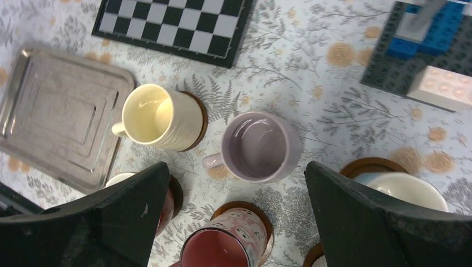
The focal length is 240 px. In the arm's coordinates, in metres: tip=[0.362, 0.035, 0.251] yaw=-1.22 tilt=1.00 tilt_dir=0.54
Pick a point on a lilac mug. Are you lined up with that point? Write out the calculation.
Lilac mug: pixel (259, 156)
Going straight down, the gripper lands at: (281, 162)
Offset right in the picture ~ -0.036 m
Offset up in the picture ~ 0.010 m
Picture right, in the arm's axes = (cos(yaw), sin(yaw)) = (cos(-1.22), sin(-1.22)) = (0.344, -0.939)
Picture up, in the arm's axes = (-sin(yaw), cos(yaw)) = (0.939, 0.344)
Move = offset right * picture right + offset up * picture up = -0.036 * (0.344, -0.939) + 0.010 * (0.939, 0.344) = (-0.003, 0.037) m
Target = tip + move = (0.362, 0.035) + (-0.003, 0.037) = (0.359, 0.072) m
Distance to move = sqrt((-0.003)**2 + 0.037**2) = 0.037 m
Lined up (within 0.02 m)? 0.037 >= 0.02, so no
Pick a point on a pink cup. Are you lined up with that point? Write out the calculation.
Pink cup: pixel (228, 244)
Going straight down, the gripper lands at: (281, 162)
Offset right in the picture ~ -0.073 m
Offset up in the picture ~ -0.117 m
Picture right, in the arm's axes = (cos(yaw), sin(yaw)) = (cos(-1.22), sin(-1.22)) = (0.344, -0.939)
Picture up, in the arm's axes = (-sin(yaw), cos(yaw)) = (0.939, 0.344)
Move = offset right * picture right + offset up * picture up = -0.073 * (0.344, -0.939) + (-0.117) * (0.939, 0.344) = (-0.135, 0.028) m
Target = tip + move = (0.362, 0.035) + (-0.135, 0.028) = (0.227, 0.063) m
Distance to move = sqrt((-0.135)**2 + 0.028**2) = 0.138 m
Lined up (within 0.02 m)? 0.138 >= 0.02, so no
